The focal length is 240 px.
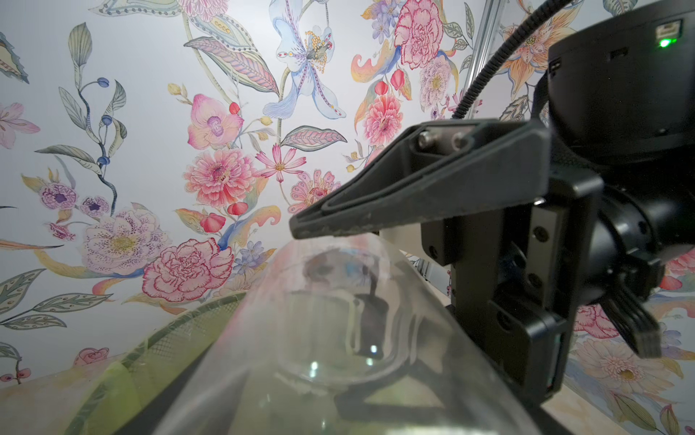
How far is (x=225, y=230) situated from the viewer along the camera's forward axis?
19.92 inches

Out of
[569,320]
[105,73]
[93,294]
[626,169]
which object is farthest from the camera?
[93,294]

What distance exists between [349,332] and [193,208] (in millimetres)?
479

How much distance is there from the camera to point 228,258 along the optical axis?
0.53 m

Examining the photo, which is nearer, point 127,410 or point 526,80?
point 127,410

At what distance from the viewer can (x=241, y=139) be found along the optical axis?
1.538 ft

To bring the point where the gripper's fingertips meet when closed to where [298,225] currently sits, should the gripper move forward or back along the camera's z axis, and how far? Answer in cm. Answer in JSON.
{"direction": "back", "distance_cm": 1.9}

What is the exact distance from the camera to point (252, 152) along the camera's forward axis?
486mm

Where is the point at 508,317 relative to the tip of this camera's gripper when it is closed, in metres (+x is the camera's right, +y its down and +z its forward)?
(0.066, -0.011, 0.003)

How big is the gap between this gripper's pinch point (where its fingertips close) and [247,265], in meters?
0.52

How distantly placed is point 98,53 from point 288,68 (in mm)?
276

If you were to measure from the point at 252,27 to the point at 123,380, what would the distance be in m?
0.48

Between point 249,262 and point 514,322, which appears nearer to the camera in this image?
point 514,322

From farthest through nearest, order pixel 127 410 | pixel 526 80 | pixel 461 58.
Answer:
pixel 461 58 > pixel 526 80 > pixel 127 410

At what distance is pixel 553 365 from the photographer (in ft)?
0.31

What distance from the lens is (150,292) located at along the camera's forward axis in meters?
0.47

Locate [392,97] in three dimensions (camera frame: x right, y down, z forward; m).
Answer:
(0.125, -0.277, 0.631)

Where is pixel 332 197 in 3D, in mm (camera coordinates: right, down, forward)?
(-5, -5, 94)

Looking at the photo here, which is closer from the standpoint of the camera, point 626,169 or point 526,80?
point 626,169

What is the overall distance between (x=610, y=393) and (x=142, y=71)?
3.615 feet

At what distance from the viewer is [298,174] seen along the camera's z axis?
55.6 cm

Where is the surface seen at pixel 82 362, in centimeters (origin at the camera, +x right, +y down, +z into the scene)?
(-47.8, 25.8, 44.4)

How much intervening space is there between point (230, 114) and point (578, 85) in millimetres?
472

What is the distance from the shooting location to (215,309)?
0.26m

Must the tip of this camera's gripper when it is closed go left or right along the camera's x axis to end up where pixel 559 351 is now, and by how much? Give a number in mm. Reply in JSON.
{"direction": "right", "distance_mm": 83}

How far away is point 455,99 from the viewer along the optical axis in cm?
76.6

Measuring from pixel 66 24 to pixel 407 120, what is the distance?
25.63 inches
